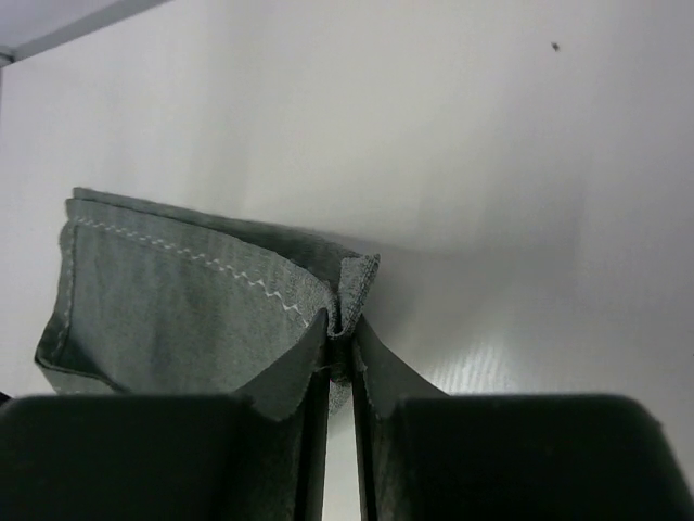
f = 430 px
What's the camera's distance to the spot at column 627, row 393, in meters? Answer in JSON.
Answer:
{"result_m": 0.146}
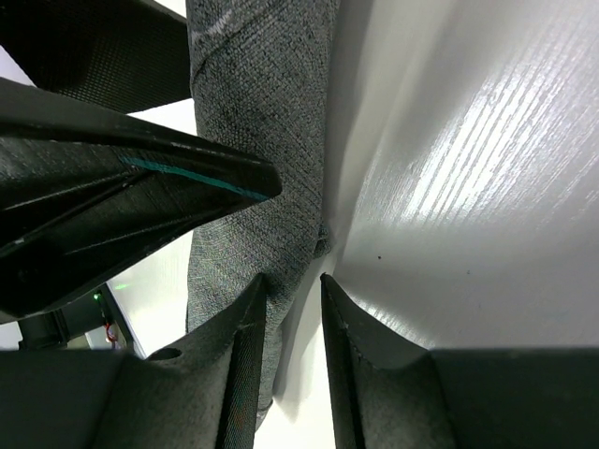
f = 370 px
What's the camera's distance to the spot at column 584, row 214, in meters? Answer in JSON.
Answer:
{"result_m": 0.077}
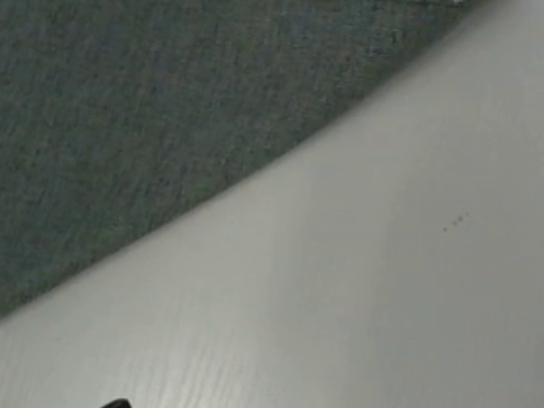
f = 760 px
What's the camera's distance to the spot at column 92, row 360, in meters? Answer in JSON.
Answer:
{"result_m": 0.369}
